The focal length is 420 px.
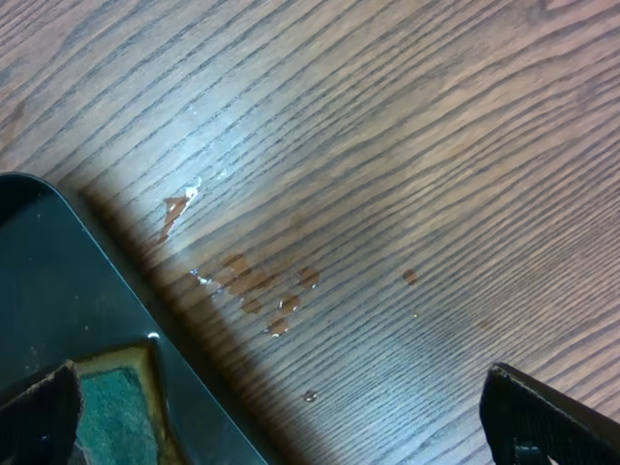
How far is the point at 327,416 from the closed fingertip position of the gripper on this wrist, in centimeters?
15.4

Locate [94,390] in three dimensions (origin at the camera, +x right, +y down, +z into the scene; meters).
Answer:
(-0.104, 0.076, 0.194)

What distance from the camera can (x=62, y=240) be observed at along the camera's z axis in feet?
0.66

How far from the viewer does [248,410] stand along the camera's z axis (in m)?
0.23

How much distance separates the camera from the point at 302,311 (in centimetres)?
22.3

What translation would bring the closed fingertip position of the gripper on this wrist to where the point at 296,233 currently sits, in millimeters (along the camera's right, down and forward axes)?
(0, -34, 123)

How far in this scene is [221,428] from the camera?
8.78 inches

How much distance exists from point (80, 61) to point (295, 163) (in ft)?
0.38

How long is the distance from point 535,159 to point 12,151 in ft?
0.88

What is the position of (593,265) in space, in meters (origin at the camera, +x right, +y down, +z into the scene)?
(0.154, 0.018, 0.239)

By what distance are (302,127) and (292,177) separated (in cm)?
2.6

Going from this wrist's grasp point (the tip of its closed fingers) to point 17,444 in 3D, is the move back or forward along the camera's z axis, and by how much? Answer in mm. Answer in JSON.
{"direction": "back", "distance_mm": 24}

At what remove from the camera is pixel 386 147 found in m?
0.22

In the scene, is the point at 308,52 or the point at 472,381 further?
the point at 472,381

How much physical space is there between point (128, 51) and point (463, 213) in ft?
0.62

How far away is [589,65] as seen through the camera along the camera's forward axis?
22.4 cm

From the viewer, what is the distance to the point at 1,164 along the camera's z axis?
0.644ft

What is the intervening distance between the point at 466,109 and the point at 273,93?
0.325ft

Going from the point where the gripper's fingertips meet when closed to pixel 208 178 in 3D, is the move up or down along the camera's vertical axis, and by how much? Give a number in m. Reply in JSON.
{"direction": "up", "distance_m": 0.062}

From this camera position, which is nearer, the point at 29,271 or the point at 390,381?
the point at 29,271

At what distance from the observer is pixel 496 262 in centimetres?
23.2

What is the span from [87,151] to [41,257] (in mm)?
58

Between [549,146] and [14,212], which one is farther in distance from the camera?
[549,146]

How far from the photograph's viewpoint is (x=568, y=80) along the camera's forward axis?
223 mm

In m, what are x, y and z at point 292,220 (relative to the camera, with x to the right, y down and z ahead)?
(-0.009, -0.006, 0.216)
